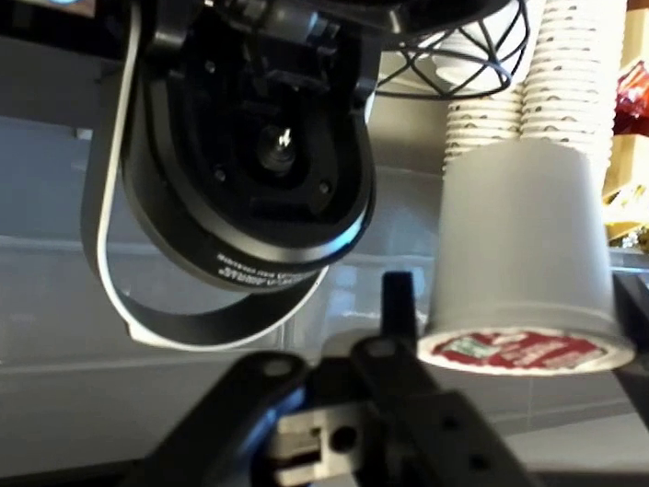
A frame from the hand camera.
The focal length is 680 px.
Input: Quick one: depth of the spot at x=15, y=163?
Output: 0.576 metres
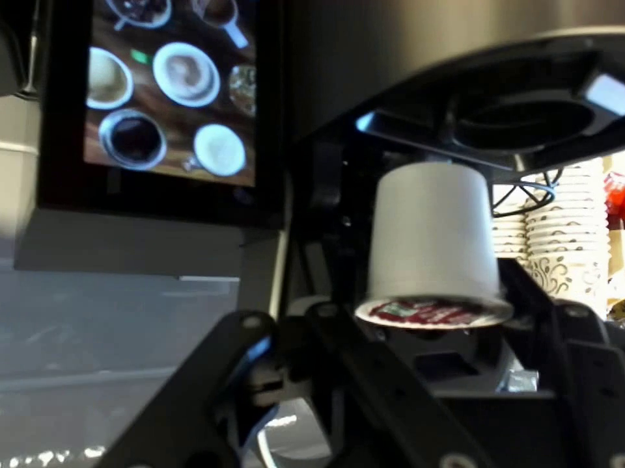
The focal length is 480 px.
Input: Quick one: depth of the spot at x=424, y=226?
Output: 0.139 metres
